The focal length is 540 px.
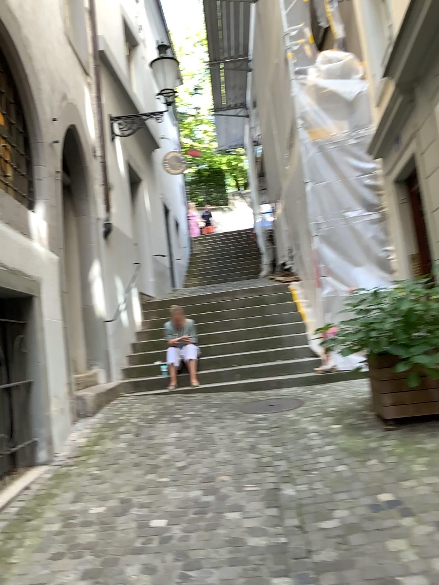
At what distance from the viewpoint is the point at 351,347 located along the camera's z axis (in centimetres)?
408

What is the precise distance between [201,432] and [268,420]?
63 cm

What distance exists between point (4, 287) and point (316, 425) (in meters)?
2.74

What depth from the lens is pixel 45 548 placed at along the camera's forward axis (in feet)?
9.35

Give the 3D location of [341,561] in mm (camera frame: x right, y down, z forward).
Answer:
(543, 1194, 2398)

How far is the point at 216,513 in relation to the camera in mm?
3062

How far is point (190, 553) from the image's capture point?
8.62 ft

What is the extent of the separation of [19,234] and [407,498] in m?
3.54

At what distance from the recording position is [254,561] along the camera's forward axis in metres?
2.50

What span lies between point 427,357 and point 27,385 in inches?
126

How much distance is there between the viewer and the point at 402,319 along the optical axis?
404 centimetres

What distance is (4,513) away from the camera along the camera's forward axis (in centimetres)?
341

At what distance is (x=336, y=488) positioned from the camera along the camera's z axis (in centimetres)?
317

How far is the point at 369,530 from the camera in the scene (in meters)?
2.61

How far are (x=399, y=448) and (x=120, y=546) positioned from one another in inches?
76.1

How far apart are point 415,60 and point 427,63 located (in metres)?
0.10

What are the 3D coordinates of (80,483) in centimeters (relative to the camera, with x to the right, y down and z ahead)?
(-100, 137, 384)

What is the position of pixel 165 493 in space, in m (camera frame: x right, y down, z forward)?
(-0.35, 1.29, 3.45)
